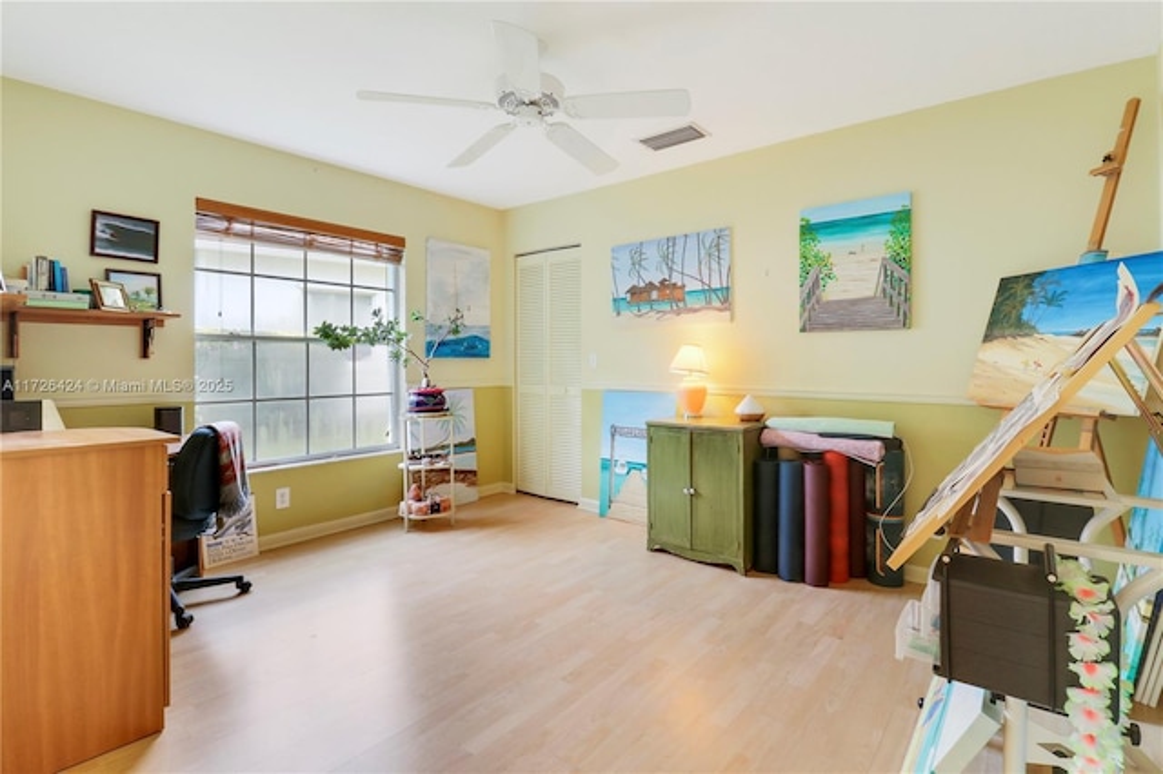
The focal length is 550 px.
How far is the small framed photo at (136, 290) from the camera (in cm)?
310.2
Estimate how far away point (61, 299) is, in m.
2.652
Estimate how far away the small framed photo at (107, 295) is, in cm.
289.1
